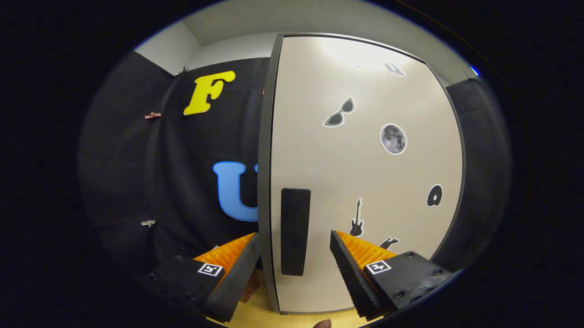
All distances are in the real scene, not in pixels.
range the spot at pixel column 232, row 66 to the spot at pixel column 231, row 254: 106.3 centimeters.
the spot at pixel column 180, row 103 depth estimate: 66.7 centimeters.
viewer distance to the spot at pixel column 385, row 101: 16.7 centimeters.
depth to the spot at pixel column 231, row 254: 9.5 centimeters.
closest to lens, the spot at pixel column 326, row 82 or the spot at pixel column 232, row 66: The spot at pixel column 326, row 82.
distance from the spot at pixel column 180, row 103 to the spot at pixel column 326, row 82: 101.2 centimeters.
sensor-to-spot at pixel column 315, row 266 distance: 17.7 centimeters.
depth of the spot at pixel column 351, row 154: 17.4 centimeters.
